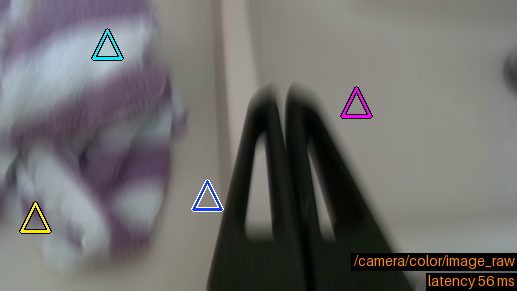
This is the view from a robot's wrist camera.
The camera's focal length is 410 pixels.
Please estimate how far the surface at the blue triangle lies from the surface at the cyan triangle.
Approximately 0.09 metres

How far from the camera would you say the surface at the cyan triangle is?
Approximately 0.18 metres

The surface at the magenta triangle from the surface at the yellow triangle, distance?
Approximately 0.26 metres

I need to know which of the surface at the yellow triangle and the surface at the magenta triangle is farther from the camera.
The surface at the magenta triangle

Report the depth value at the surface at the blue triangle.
Approximately 0.22 metres

